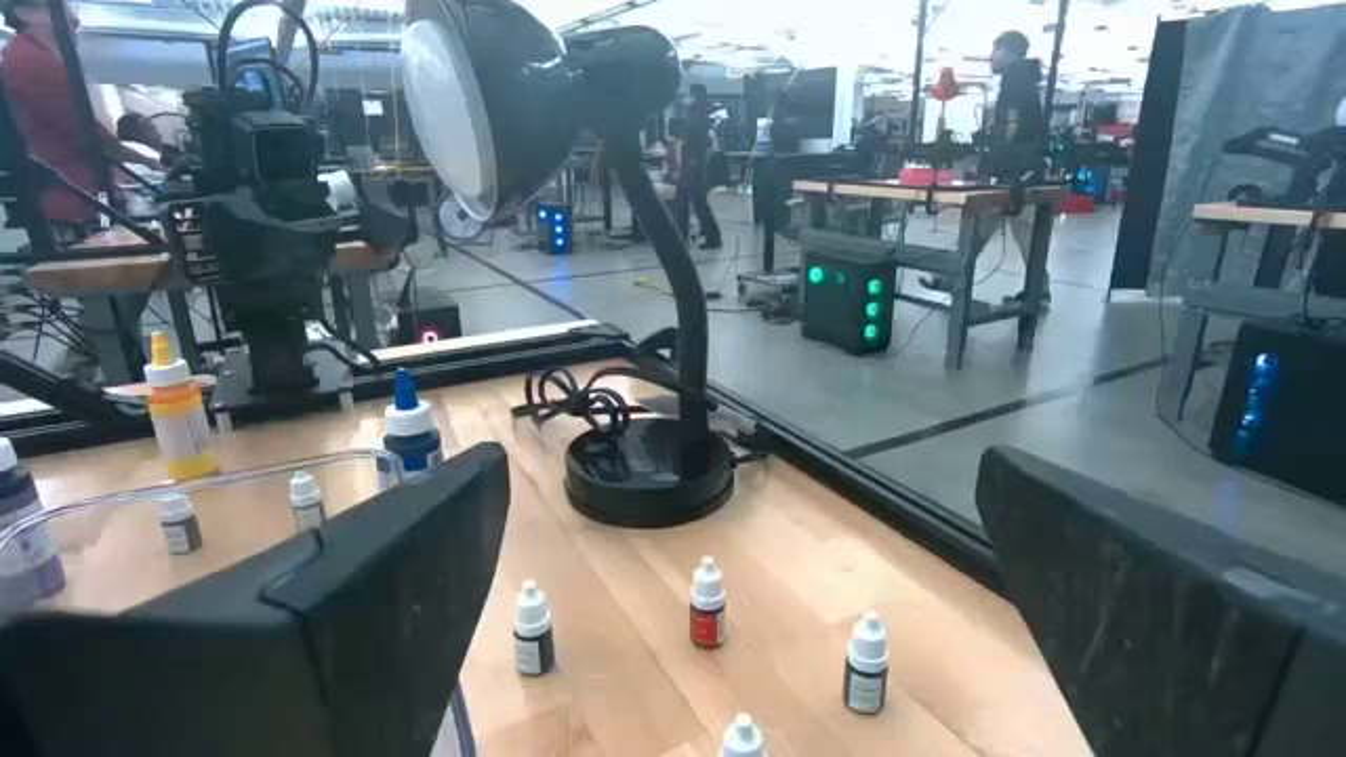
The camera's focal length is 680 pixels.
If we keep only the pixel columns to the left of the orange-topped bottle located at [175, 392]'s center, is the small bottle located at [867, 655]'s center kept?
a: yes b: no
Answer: b: no
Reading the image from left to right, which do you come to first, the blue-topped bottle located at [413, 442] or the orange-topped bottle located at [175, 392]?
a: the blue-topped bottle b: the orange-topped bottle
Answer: b: the orange-topped bottle
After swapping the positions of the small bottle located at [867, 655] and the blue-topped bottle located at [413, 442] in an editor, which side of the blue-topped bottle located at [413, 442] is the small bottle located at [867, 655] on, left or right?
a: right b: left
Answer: b: left
